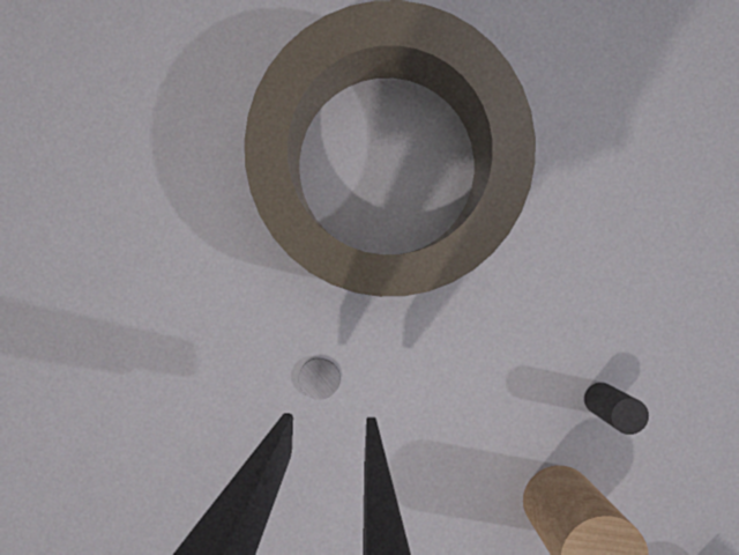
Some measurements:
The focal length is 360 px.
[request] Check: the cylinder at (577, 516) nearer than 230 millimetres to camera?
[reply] yep
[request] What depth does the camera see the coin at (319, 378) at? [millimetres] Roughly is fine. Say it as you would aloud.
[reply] one hundred sixty-one millimetres
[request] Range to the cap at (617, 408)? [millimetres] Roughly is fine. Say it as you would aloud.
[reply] one hundred forty-four millimetres
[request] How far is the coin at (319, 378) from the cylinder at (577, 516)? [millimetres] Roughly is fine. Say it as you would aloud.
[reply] one hundred twelve millimetres
